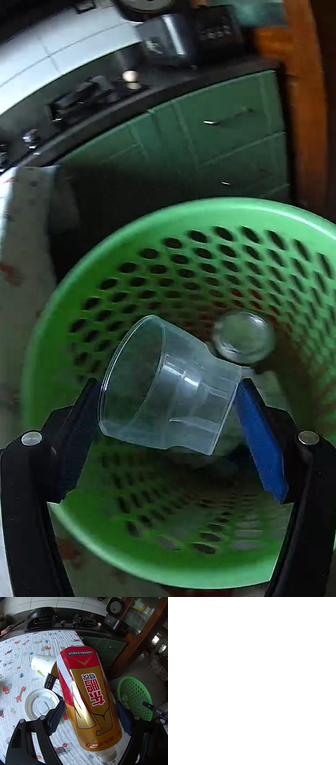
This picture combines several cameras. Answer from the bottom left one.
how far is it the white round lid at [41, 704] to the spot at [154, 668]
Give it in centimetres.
402.0 cm.
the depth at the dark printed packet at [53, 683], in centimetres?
19.2 cm.
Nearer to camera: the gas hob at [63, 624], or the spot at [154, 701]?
The gas hob at [63, 624].
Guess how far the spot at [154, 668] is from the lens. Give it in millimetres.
2493 mm.
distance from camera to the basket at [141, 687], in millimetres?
383 mm.
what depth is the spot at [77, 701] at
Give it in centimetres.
8.4 cm.
